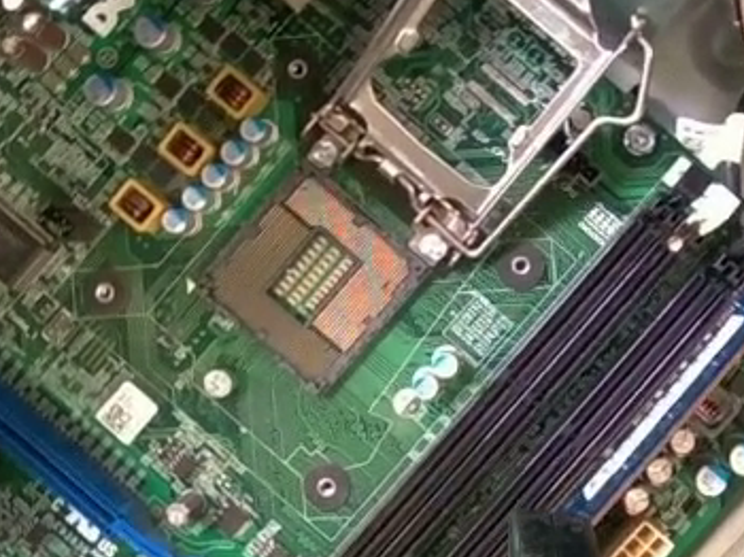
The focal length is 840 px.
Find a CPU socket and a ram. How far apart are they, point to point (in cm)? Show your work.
CPU socket: pixel (311, 273), depth ≈ 21.3 cm
Ram: pixel (683, 398), depth ≈ 18.5 cm
Difference across the image ≈ 9.2 cm
Depth difference = 21.3 - 18.5 = 2.8 cm
Straight-line distance = √(difference across the image² + depth difference²) = √(9.2² + 2.8²) = 9.6 cm
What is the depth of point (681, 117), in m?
0.221
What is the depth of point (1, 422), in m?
0.204
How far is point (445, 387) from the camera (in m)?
0.213
